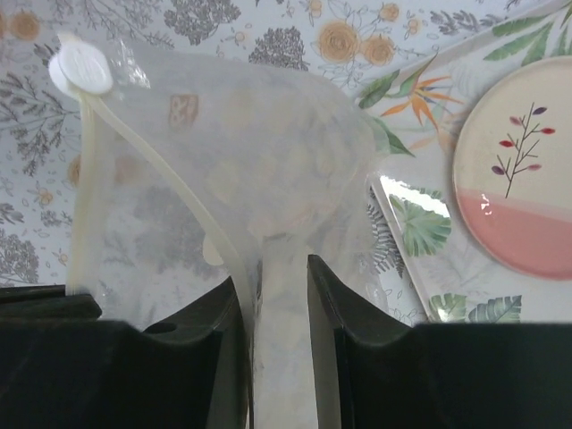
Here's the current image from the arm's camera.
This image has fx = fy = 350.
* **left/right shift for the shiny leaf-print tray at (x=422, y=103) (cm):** 13.4 right
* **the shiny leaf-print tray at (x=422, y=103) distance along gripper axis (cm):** 22.7
